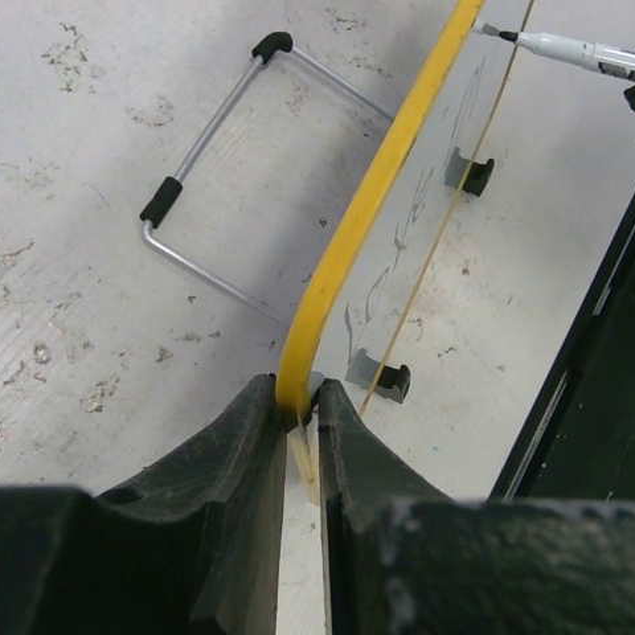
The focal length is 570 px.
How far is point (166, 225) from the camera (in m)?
0.30
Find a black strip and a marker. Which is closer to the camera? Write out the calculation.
Black strip: pixel (155, 211), depth ≈ 29.2 cm
Marker: pixel (599, 58), depth ≈ 21.6 cm
Comparison: 21.6 < 29.2
Closer to the camera: marker
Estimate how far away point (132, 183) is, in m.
0.29
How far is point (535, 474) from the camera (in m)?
0.39
